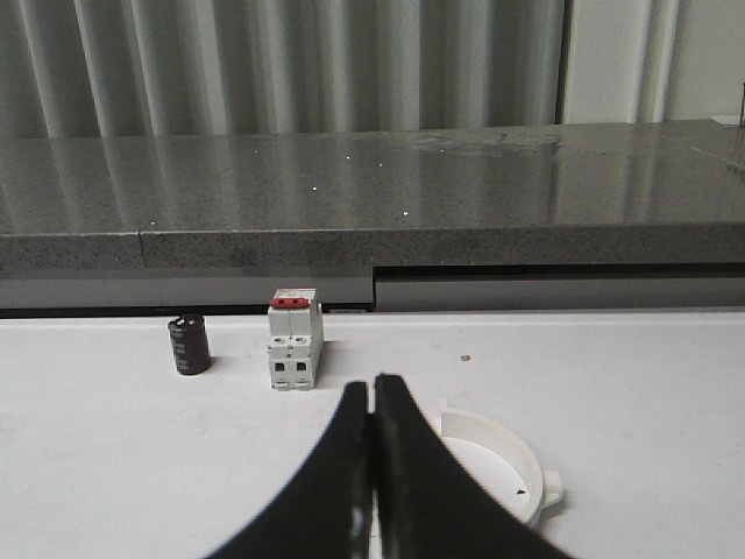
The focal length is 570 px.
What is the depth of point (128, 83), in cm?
112.6
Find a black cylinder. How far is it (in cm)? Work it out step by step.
Pixel: (187, 328)
Opposite edges: (184, 316), (196, 374)
Apparent size = √((196 − 184)² + (374 − 316)²) = 59 px
True size ≈ 5.2 cm
Depth = focal length × true size / apparent size = 570 × 5.2 / 59 = 50.2 cm
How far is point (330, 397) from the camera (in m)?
0.468
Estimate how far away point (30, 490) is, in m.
0.383
